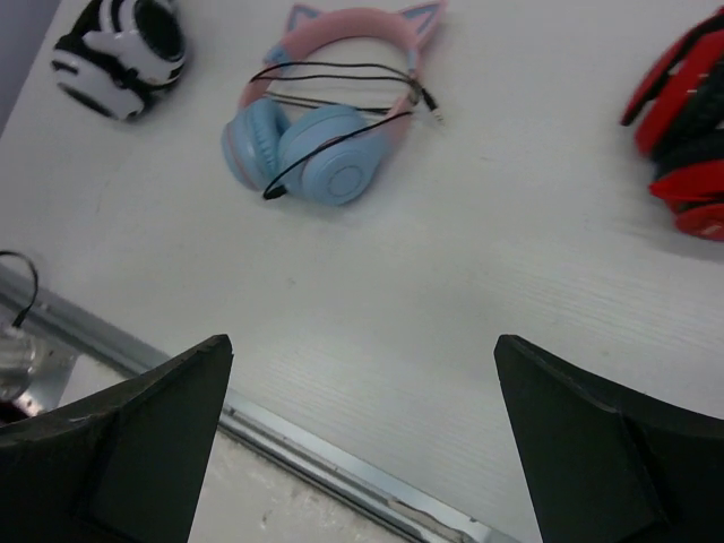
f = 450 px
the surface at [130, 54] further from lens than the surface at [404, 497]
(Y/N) Y
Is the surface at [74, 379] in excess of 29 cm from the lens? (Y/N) Y
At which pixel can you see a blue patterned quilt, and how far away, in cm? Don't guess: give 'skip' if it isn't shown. skip
